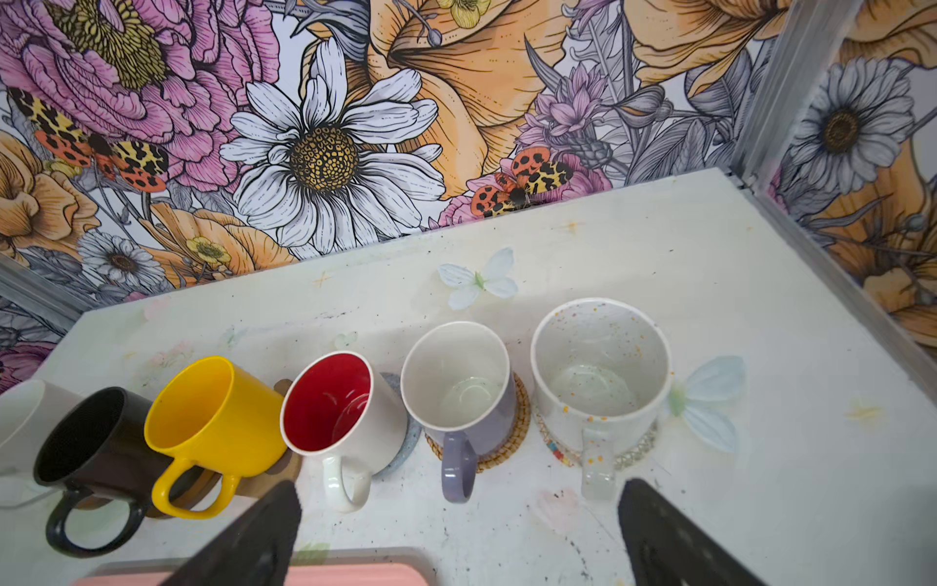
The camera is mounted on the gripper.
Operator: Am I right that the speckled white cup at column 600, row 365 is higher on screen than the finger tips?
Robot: Yes.
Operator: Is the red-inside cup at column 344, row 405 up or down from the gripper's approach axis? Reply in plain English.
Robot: For pointing at the red-inside cup at column 344, row 405, the required vertical shift in the gripper's own frame is down.
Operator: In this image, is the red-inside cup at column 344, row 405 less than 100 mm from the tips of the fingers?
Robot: No.
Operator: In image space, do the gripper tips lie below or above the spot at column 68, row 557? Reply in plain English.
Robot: The gripper tips appear above the spot at column 68, row 557 in the picture.
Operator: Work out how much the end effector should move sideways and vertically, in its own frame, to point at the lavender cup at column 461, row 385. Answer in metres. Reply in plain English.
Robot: Aligning the claw with the lavender cup at column 461, row 385 in the gripper's frame takes 0.001 m to the left and 0.126 m down.
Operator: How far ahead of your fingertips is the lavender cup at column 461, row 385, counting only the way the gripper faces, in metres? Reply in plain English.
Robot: Counting only the direction the gripper points, the lavender cup at column 461, row 385 is ahead of the jaw tips by 0.199 m.
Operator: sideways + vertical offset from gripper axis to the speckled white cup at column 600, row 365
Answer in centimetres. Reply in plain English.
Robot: To line the gripper up with the speckled white cup at column 600, row 365 in its own frame, it should move 12.7 cm to the right and 9.3 cm down.
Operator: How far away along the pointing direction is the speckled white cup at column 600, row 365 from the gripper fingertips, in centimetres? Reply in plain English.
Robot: In the gripper's forward direction, the gap from the tips to the speckled white cup at column 600, row 365 measures 18.6 cm.
